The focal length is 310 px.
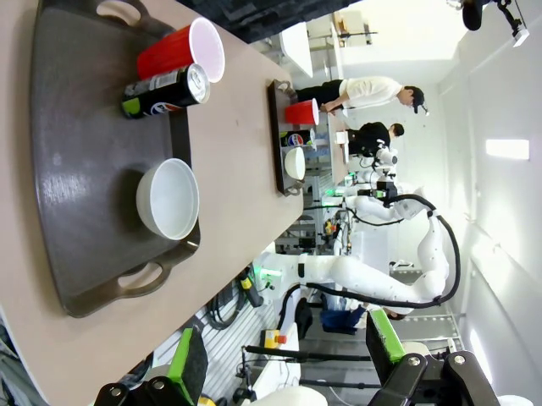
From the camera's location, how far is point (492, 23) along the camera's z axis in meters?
2.222

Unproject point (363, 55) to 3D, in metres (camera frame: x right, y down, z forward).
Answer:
(1.577, -2.453, 4.289)

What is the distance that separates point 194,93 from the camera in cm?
35.3

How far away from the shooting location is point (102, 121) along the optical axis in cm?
35.8

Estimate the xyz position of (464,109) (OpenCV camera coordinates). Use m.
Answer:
(2.858, -1.432, 3.580)

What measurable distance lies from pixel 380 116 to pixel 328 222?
3.310m

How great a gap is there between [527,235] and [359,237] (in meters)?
1.779

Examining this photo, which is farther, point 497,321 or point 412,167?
point 412,167

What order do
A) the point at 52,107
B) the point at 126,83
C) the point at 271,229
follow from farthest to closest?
the point at 271,229
the point at 126,83
the point at 52,107

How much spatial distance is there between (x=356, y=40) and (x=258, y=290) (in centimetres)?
475.8

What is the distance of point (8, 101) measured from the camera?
22.3 centimetres

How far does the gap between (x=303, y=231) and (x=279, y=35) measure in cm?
217.3

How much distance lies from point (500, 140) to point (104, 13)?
3645mm

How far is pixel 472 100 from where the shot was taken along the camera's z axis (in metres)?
3.246

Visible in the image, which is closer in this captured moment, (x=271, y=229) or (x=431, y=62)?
(x=271, y=229)

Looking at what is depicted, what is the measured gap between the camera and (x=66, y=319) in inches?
11.94

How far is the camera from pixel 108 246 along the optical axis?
37.4 cm

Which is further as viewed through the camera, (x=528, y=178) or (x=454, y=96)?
(x=454, y=96)

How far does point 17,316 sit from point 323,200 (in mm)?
2741

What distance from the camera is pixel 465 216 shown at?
150.13 inches

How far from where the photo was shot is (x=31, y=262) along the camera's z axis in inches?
10.30

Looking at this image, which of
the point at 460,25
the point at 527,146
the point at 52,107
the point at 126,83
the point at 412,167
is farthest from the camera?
the point at 412,167

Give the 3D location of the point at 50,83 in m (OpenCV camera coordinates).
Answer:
(-0.246, -0.146, 0.272)
